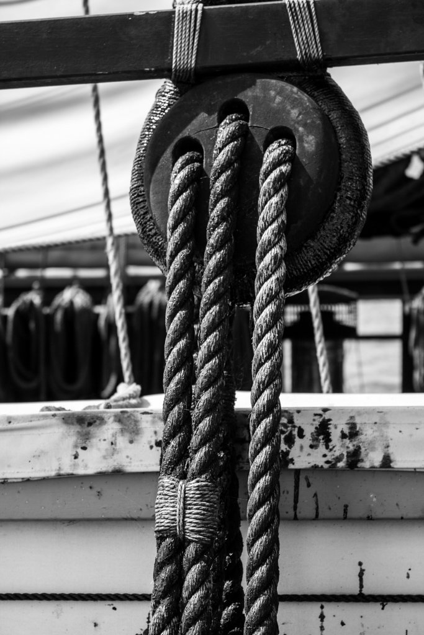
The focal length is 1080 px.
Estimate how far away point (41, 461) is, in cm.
130.0
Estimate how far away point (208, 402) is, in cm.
118.4
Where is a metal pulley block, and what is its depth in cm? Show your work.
Pixel: (269, 120)
Edges: (139, 141), (369, 192)
Size in the image = √((369 - 139)² + (192 - 141)²) = 236 px
Actual size ≈ 27.0 cm
Depth = focal length · actual size / size in the image = 1080 · 27.0 / 236 = 123.6 cm
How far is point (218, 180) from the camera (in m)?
1.215
